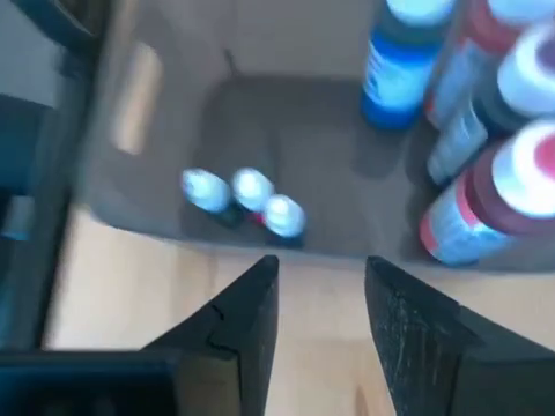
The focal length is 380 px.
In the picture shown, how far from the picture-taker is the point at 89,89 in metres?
0.26

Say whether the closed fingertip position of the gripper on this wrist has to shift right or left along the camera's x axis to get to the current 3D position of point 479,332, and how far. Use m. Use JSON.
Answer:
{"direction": "right", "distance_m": 0.019}

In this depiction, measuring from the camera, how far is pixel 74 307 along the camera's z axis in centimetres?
21.8

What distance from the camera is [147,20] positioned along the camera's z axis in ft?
0.62

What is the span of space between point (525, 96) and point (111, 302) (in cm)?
21.9

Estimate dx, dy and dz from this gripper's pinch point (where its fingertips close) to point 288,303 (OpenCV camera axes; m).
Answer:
(-0.009, 0.033, 0.098)

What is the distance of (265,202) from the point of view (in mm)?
190

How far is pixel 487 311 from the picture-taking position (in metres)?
0.19

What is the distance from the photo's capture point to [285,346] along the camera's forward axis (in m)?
0.20

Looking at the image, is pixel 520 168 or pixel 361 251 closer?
pixel 520 168

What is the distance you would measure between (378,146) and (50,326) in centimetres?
21.8

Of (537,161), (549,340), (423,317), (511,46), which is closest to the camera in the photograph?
(423,317)

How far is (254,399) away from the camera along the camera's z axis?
7.1 cm

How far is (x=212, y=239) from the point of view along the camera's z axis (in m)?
0.22

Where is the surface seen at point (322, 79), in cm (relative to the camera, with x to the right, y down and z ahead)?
(2.9, -8.4, 24.6)

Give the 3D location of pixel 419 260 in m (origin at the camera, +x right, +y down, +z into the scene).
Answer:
(0.077, 0.029, 0.204)

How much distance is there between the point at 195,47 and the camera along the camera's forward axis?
0.882ft

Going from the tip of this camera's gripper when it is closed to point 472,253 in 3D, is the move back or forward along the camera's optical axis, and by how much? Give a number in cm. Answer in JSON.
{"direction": "forward", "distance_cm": 6.2}

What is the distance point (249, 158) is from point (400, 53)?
0.351ft

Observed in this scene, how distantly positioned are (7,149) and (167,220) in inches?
17.70

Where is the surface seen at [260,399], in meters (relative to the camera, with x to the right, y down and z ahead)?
(-0.003, 0.039, 0.077)

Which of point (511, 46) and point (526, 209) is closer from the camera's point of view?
point (526, 209)

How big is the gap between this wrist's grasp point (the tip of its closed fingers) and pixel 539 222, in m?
0.07

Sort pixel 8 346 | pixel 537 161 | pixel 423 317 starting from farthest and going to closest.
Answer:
pixel 8 346 > pixel 537 161 > pixel 423 317

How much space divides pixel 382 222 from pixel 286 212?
66 millimetres

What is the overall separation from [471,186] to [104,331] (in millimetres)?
196

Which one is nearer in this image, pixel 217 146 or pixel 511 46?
pixel 511 46
